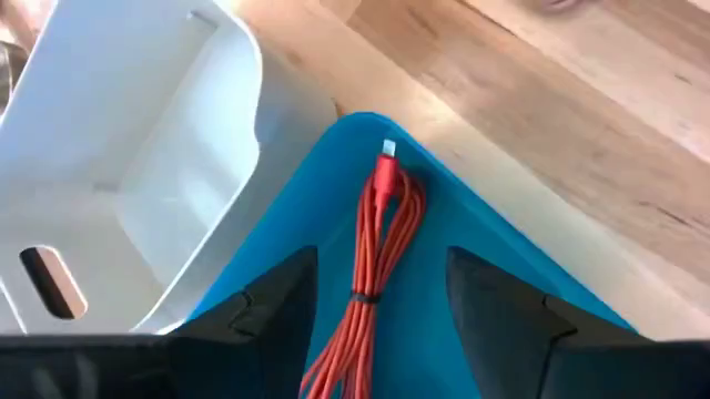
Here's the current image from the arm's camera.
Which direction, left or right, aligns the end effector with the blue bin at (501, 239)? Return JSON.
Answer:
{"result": "right"}
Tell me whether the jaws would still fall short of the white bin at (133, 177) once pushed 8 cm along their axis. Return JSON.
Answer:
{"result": true}
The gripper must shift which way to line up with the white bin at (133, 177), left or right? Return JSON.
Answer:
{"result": "left"}
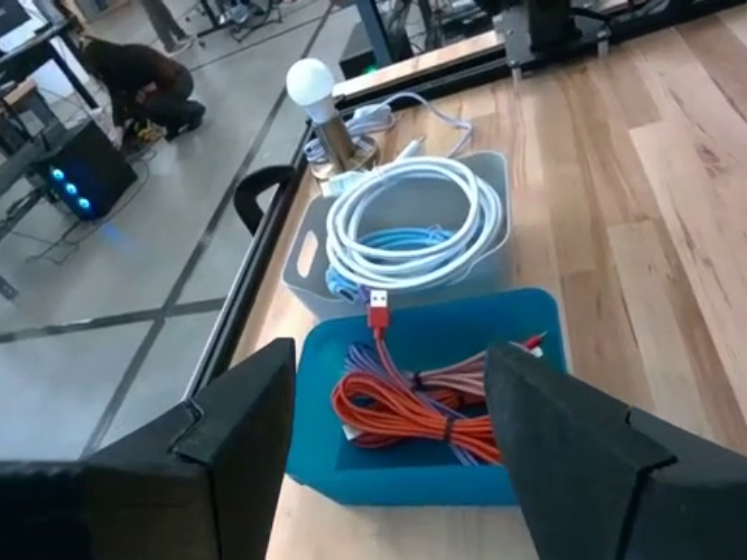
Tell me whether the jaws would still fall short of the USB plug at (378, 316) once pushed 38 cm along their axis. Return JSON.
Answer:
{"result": false}
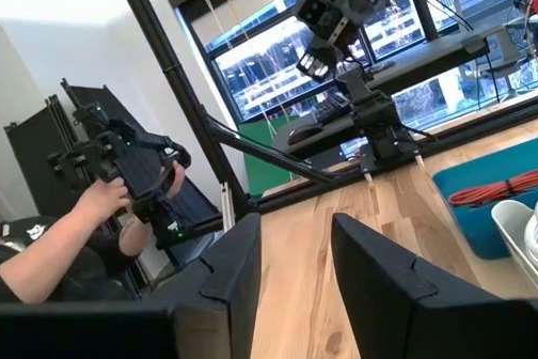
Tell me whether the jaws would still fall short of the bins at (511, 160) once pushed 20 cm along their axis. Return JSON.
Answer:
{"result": true}
